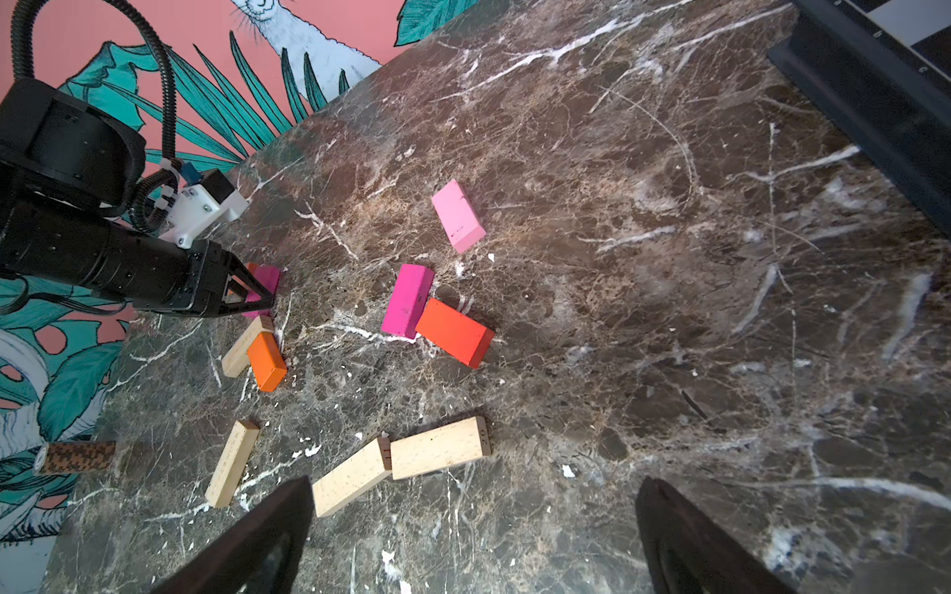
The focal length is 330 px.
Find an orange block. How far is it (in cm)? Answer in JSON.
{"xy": [453, 330], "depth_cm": 25.7}
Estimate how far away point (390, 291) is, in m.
0.32
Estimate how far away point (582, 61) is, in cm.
29.3
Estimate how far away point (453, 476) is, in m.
0.24
